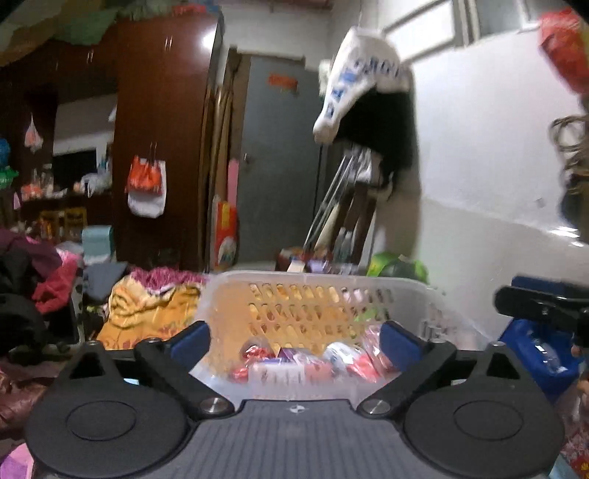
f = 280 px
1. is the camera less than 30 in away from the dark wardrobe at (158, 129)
No
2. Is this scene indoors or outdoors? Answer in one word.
Indoors
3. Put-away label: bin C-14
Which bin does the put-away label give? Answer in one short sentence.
The label gives bin C-14.
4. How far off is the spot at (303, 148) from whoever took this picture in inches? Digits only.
97.9
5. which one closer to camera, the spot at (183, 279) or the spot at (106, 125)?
spot at (183, 279)
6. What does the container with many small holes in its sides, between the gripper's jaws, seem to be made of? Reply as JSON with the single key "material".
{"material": "plastic"}
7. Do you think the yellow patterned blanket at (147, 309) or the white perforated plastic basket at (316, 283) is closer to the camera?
white perforated plastic basket
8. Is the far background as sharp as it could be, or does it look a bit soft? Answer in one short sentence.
The far background looks a bit soft.
